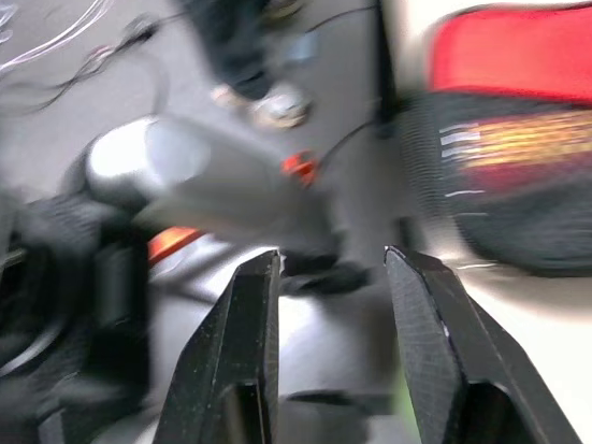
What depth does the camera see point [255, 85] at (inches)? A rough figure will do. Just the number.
37
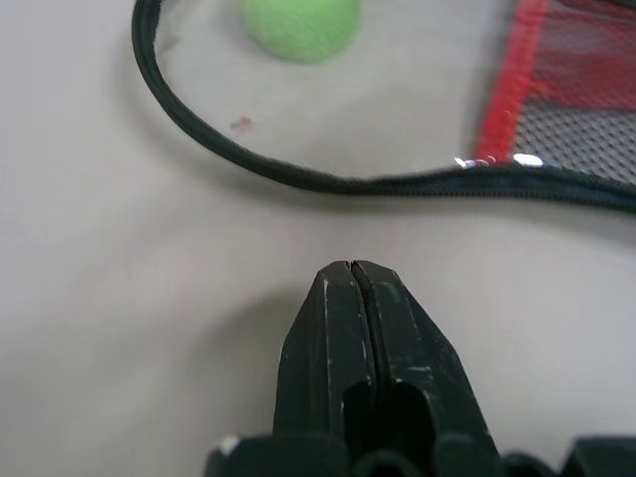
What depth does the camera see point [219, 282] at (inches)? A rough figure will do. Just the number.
4
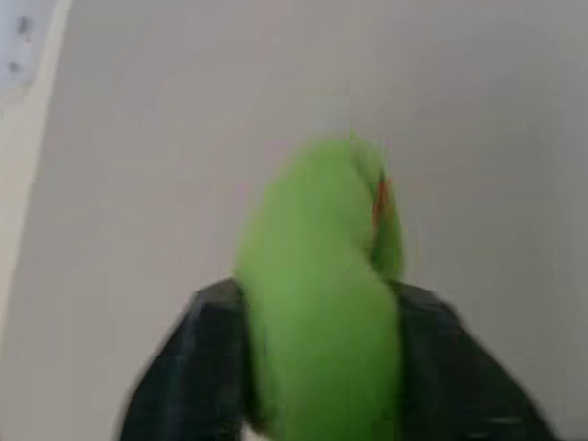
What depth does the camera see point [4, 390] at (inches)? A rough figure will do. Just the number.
13
